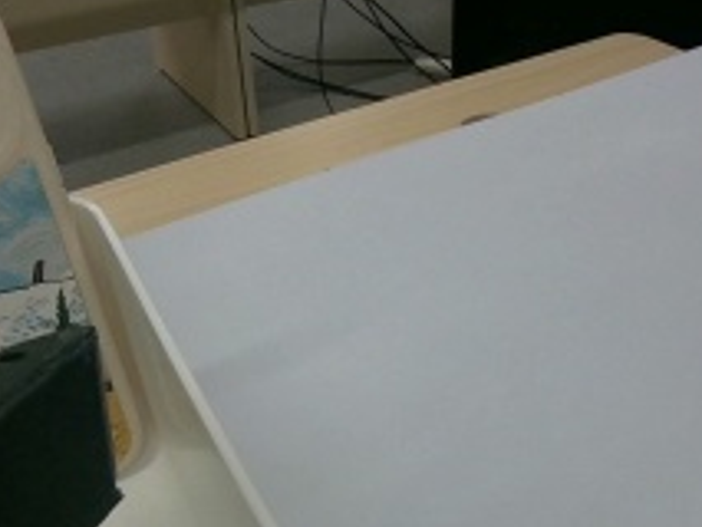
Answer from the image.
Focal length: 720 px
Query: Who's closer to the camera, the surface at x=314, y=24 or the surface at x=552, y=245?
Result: surface at x=552, y=245
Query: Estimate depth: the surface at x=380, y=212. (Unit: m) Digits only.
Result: 0.408
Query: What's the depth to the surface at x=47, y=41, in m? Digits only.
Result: 1.544
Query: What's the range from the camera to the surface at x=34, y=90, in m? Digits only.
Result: 2.147
